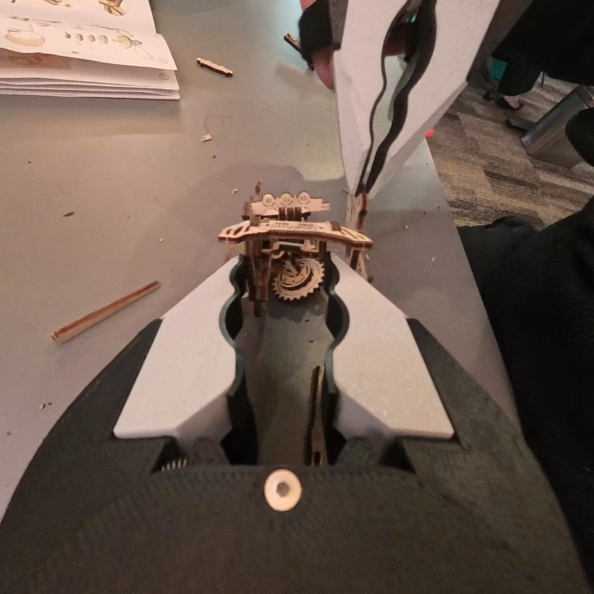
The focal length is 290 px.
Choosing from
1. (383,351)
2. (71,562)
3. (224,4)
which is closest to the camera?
(71,562)

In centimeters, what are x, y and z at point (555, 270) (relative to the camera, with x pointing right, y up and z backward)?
(16.8, 1.8, -20.0)

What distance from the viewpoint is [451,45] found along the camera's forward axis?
4.93 inches

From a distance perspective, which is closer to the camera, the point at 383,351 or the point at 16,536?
the point at 16,536

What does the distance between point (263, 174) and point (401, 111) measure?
11.3 cm

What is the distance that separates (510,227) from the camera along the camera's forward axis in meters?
0.334

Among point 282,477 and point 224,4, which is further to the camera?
point 224,4

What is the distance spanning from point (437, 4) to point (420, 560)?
0.181 metres

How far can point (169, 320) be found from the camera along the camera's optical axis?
90 mm

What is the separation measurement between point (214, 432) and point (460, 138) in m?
2.257

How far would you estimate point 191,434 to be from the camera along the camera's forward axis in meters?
0.064

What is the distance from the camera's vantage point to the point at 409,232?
24.9cm

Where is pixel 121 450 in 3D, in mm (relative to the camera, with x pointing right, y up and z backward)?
(-35, -31, -58)

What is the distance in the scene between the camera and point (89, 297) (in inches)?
5.83

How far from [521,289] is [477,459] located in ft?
0.693

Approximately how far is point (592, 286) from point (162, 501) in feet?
0.767

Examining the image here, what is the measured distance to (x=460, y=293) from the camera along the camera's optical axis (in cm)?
23.8

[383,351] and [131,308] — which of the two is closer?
[383,351]

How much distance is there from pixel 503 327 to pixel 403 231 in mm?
104

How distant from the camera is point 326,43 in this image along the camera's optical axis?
0.151 m

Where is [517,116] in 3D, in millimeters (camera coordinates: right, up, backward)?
(1627, 1353, -2209)

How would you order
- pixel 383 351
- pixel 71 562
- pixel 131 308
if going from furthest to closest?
pixel 131 308 > pixel 383 351 > pixel 71 562

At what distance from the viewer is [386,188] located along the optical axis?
0.265 metres
